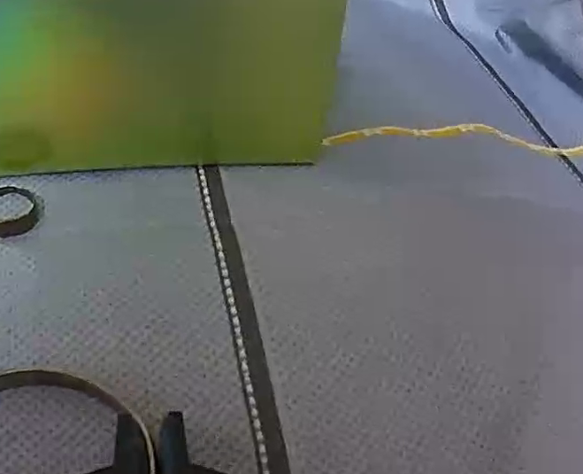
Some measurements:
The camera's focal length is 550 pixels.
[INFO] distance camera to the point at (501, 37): 30.0 cm
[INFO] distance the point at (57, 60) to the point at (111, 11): 2.3 cm
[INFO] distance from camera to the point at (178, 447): 10.7 cm
